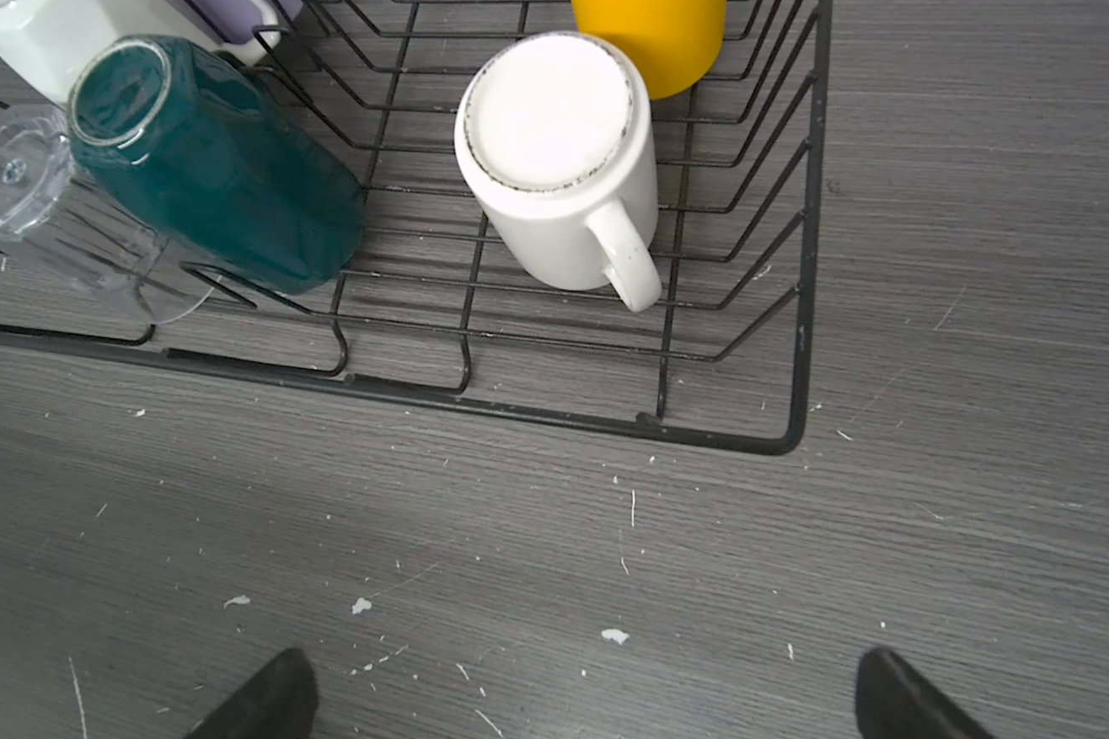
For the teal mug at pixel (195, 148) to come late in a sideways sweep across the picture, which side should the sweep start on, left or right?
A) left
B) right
B
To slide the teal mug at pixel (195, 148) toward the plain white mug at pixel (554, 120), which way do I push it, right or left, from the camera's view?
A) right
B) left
A
